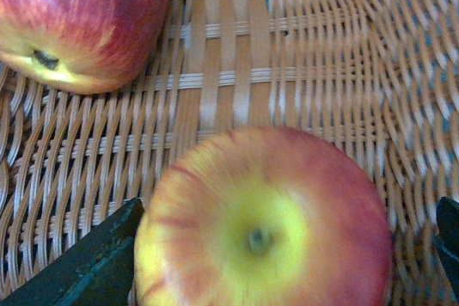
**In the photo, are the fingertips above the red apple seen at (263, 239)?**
Yes.

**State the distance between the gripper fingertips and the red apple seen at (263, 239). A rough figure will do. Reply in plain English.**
Distance from the fingertips to the red apple seen at (263, 239): 1 inch.

